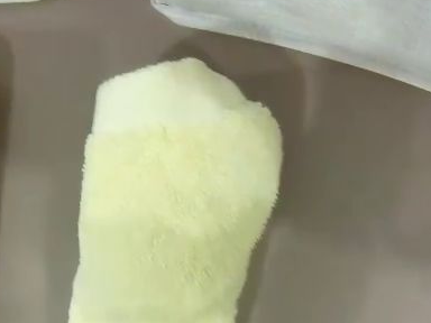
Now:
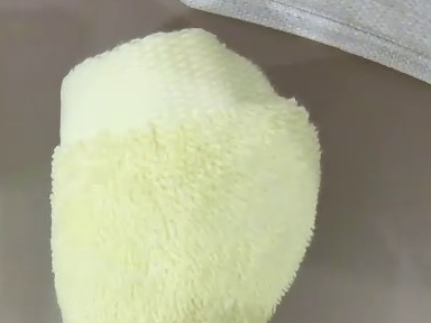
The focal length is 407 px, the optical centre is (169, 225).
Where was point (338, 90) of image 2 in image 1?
[297, 83]
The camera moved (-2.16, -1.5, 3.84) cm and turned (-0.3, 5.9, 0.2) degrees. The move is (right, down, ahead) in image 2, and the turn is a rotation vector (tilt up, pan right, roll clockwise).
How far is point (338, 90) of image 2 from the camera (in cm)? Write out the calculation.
Match in image 1: (297, 83)
Lens distortion: too large to triangulate
Estimated depth: about 13.1 cm
